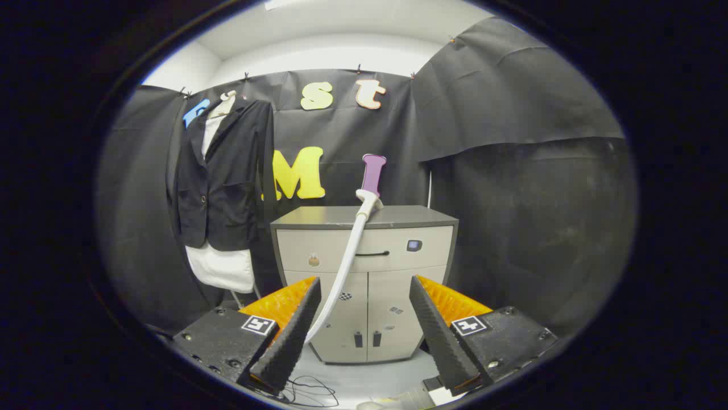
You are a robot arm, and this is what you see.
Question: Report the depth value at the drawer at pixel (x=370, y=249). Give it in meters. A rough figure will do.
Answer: 0.47 meters.

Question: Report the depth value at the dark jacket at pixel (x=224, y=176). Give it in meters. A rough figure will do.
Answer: 0.45 meters.

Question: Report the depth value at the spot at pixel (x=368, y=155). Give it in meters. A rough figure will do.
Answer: 0.98 meters.

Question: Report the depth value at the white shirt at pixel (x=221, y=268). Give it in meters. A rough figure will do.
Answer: 0.42 meters.

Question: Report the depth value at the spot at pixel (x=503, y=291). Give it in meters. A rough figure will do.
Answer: 0.44 meters.

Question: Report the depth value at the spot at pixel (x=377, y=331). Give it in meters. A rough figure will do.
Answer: 0.52 meters.

